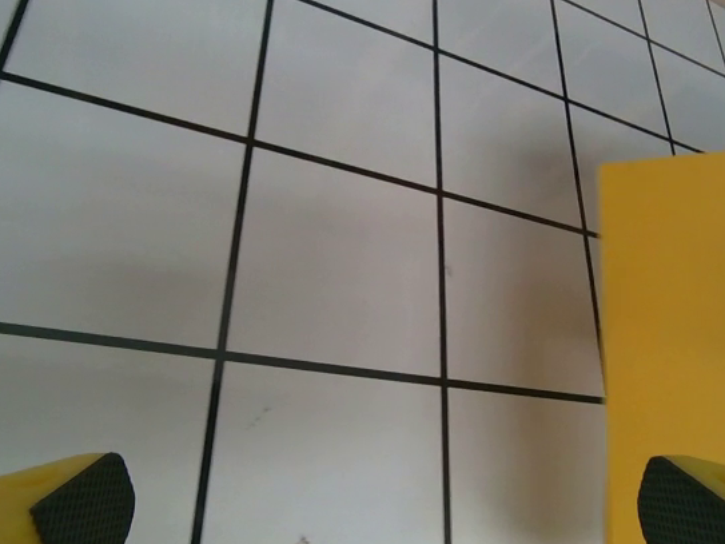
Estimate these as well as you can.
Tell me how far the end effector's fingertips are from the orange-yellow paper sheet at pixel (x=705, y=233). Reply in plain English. Straight-line range from the fingertips to the orange-yellow paper sheet at pixel (x=705, y=233): 0.168 m.
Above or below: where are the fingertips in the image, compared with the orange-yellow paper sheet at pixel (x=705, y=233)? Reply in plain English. In the image, the fingertips are below the orange-yellow paper sheet at pixel (x=705, y=233).
